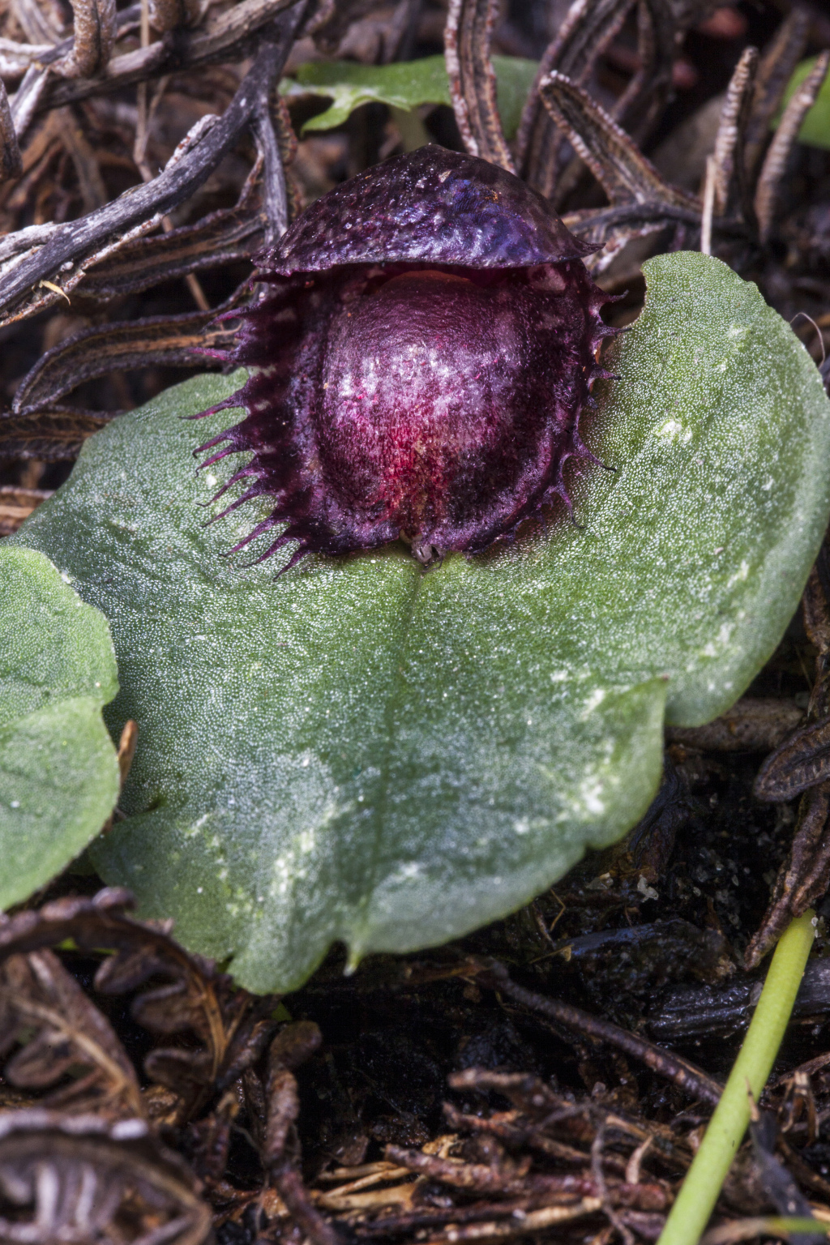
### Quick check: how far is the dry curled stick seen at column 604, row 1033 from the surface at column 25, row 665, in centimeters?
3.5

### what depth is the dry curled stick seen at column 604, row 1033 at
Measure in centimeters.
6.7

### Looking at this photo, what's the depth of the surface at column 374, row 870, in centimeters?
6.2

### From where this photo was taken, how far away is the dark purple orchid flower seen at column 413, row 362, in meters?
0.072

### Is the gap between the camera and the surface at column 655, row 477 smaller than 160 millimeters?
yes

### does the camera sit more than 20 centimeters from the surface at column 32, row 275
no

